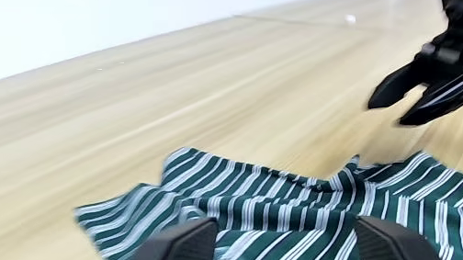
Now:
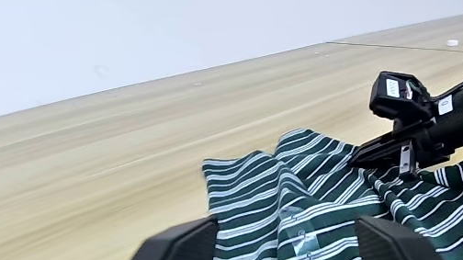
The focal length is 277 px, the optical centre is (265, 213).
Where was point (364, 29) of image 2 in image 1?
[270, 3]
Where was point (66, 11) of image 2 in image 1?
out of view
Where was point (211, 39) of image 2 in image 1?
[112, 14]
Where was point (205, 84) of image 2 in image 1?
[115, 67]
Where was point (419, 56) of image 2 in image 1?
[322, 33]
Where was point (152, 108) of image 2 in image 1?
[59, 98]
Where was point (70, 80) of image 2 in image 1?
out of view
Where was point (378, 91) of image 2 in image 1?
moved
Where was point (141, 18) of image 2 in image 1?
out of view
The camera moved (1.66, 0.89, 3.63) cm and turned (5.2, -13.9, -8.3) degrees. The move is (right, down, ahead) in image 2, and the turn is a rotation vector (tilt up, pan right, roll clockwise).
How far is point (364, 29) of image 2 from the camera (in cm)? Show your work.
Same point in image 1: (270, 3)
Lens distortion: small
With the camera's turn undone = (270, 3) rotated by (-5.2, 13.9, 8.3) degrees = (365, 39)
Parallax in y = 39 - 29 = 10 px
Pixels from centre = 39 - 213 = -174 px
Depth = (focal length * move down - pixels from centre * move ahead) / parallax = (277 * 0.89 - (-174) * 3.63) / 10 = (246.53 - (-631.62)) / 10 = 878.15 / 10 = 87.8 cm
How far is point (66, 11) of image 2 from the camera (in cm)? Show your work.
Same point in image 1: out of view, so can't triangulate
Depth by eye ≈ 54.6 cm
